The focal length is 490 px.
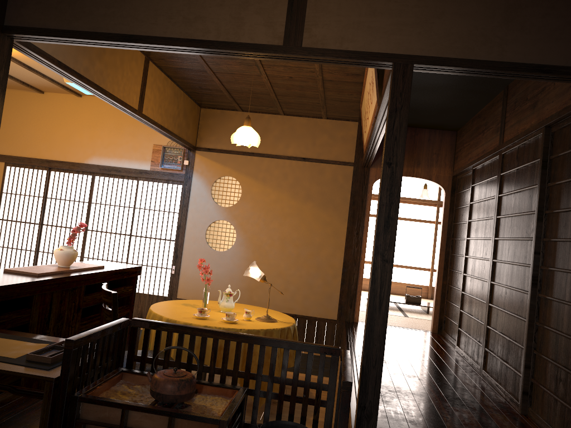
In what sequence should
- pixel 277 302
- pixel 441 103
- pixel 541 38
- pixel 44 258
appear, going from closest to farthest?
1. pixel 541 38
2. pixel 441 103
3. pixel 277 302
4. pixel 44 258

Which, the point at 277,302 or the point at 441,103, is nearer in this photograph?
the point at 441,103

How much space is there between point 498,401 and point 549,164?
1751mm

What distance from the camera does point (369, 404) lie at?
2489mm

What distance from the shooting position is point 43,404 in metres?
2.04

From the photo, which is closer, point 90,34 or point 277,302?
point 90,34

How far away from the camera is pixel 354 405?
3202mm

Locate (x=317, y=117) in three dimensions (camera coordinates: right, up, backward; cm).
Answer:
(42, 110, -657)

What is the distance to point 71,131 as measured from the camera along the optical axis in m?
6.95

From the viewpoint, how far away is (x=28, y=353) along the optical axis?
91.8 inches

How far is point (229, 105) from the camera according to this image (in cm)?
649

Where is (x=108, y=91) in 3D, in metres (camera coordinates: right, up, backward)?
(-1.50, 0.92, -4.20)

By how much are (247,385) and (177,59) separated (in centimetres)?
341

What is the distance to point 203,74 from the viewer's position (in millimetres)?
5273

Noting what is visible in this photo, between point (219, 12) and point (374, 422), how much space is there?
7.61 feet

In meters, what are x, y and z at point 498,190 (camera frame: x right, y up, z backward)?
(1.89, 0.08, -4.39)

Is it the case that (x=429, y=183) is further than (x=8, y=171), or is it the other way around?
(x=429, y=183)

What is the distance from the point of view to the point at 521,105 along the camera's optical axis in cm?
404

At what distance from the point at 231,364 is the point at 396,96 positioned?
7.95 ft

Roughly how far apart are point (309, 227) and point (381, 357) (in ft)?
13.2

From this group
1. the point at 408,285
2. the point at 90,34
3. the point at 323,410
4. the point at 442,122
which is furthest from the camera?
the point at 408,285

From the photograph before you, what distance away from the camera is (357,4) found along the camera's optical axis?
8.73 ft

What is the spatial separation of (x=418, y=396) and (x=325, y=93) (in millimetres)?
3250
